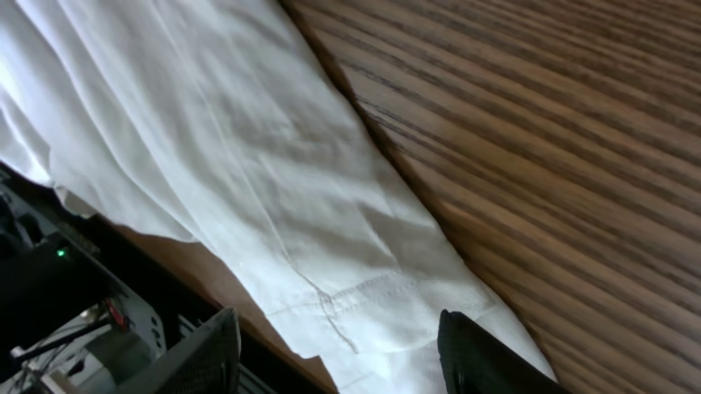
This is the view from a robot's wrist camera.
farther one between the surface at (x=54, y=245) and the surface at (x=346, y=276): the surface at (x=54, y=245)
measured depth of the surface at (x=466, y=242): 12.4 centimeters
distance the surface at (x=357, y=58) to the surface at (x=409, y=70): 1.8 centimeters
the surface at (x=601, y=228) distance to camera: 10.0 centimeters
